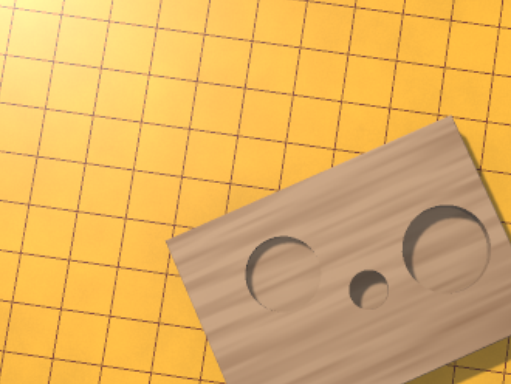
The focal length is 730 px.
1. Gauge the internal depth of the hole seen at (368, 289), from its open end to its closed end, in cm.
0.8cm
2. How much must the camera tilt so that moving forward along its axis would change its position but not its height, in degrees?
80°
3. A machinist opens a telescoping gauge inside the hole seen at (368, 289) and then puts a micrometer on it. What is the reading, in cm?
1.6cm
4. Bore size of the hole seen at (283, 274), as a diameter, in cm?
3.1cm
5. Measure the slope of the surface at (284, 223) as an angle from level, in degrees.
0°
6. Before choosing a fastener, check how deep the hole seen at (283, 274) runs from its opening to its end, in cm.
0.4cm
